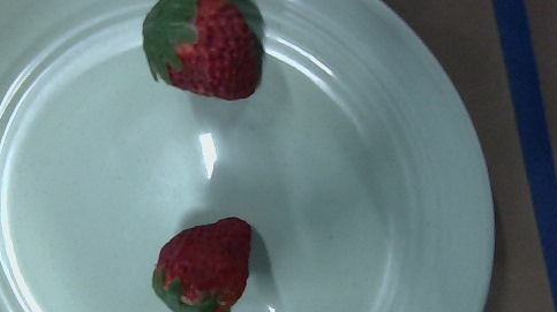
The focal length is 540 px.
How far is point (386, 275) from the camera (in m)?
0.19
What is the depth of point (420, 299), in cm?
18.9
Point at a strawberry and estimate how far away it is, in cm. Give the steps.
Pixel: (200, 275)
Edge pixels: (160, 251), (245, 279)
Size in the image = sqrt((245 - 160)^2 + (279 - 251)^2) = 89 px
Real size ≈ 3.0 cm
Depth = focal length * real size / size in the image = 540 * 3.0 / 89 = 18.2 cm
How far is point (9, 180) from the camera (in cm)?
19.0
